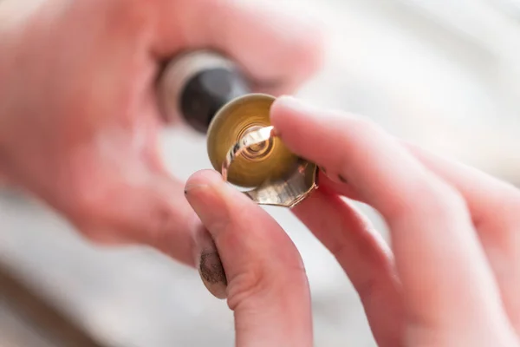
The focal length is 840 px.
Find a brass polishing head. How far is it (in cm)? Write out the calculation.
Location: (254, 155)
Opposite edges: (229, 102), (266, 180)
Size in pixels = sqrt((266 - 229)^2 + (180 - 102)^2) = 86 px
Real size: about 2.1 cm
Distance = focal length * real size / size in pixels = 840 * 2.1 / 86 = 20.5 cm
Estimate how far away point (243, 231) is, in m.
0.191
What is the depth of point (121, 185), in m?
0.263
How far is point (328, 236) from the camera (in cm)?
22.3
